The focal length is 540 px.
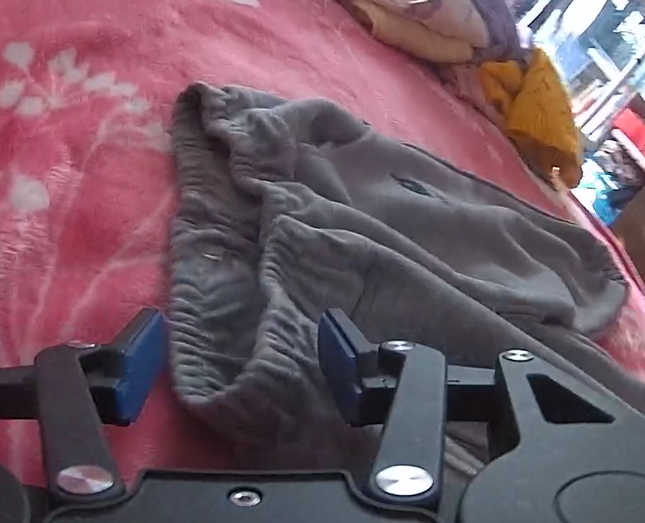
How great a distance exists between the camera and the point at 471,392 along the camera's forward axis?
0.321ft

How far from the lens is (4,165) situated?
0.165 metres

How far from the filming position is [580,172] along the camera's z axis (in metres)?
0.739

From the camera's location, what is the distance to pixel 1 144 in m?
0.170

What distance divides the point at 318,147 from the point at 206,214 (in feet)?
0.354

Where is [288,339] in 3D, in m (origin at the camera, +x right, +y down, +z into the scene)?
(-0.010, 0.024, 0.166)

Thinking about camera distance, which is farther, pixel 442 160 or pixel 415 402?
pixel 442 160

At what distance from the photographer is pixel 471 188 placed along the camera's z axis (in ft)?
1.383

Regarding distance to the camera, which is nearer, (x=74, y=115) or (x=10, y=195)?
(x=10, y=195)

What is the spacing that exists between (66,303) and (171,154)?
0.105m

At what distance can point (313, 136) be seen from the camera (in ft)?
0.977

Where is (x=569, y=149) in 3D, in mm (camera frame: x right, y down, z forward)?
(369, -152, 722)

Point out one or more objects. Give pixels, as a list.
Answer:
- grey fleece trousers (358, 209)

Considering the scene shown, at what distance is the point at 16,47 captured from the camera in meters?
0.207

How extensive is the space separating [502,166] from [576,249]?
152 mm

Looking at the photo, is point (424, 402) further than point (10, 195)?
No

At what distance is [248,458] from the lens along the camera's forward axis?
0.485ft

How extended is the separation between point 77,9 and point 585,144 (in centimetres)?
197.9
